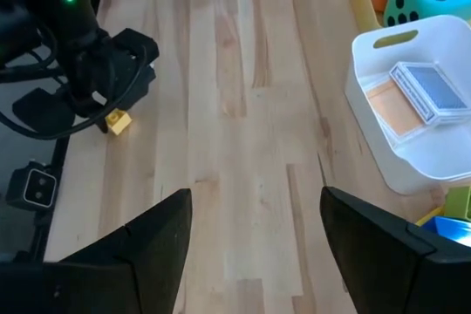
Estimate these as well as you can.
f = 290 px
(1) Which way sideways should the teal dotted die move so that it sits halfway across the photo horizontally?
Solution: left
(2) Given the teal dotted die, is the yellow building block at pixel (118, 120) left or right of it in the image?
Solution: left
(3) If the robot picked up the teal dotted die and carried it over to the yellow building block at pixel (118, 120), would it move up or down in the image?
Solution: down
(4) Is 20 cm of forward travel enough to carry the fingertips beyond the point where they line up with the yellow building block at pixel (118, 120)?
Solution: no
